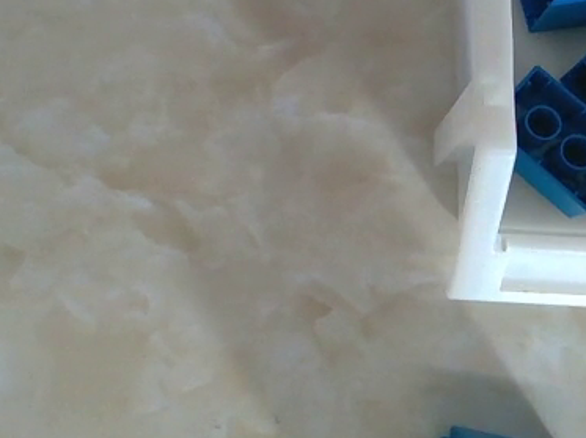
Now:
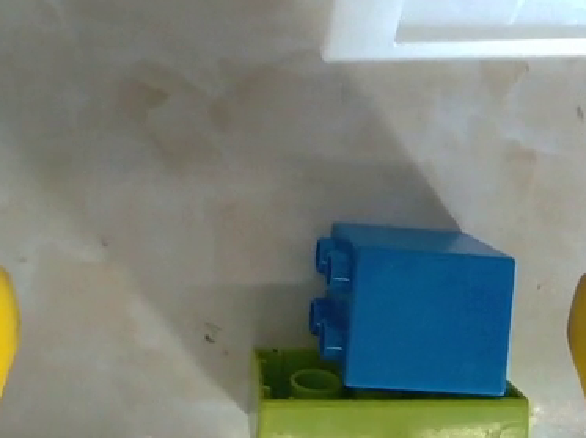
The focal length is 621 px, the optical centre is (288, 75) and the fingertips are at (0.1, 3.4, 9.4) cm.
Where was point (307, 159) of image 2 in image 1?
[431, 369]
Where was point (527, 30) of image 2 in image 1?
out of view
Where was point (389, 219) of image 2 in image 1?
[496, 428]
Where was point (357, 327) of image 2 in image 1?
out of view
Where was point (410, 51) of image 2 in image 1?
[512, 297]
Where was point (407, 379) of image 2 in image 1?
out of view
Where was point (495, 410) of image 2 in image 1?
out of view
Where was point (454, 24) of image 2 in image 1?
[545, 280]
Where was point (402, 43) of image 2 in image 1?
[506, 291]
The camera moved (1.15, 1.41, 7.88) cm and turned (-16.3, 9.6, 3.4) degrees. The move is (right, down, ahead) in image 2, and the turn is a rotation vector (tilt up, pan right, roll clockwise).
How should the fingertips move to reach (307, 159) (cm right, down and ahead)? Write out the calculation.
In image 1: (431, 369)
Lens distortion: small, but there's too little parallax to triangulate reliably
Depth by eye ≈ 17.2 cm
Right of the camera = (x − centre x) × depth / focal length = (307 − 288) × 17.2 / 621 = 0.5 cm
Down from the camera = (y − centre y) × depth / focal length = (159 − 75) × 17.2 / 621 = 2.3 cm
Offset = (right, down, depth) − fingertips = (0.5, 2.3, 17.2) − (0.1, 3.4, 9.4) = (0.4, -1.1, 7.8) cm
Would closing now pinch that exact spot? no
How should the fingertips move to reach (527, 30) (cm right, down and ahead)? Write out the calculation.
In image 1: out of view, so can't triangulate
Depth by eye ≈ 14.4 cm
Right of the camera = (x − centre x) × depth / focal length = (527 − 288) × 14.4 / 621 = 5.5 cm
Down from the camera = (y − centre y) × depth / focal length = (30 − 75) × 14.4 / 621 = -1.0 cm
Offset = (right, down, depth) − fingertips = (5.5, -1.0, 14.4) − (0.1, 3.4, 9.4) = (5.4, -4.4, 5.0) cm
Would closing now pinch that exact spot? no
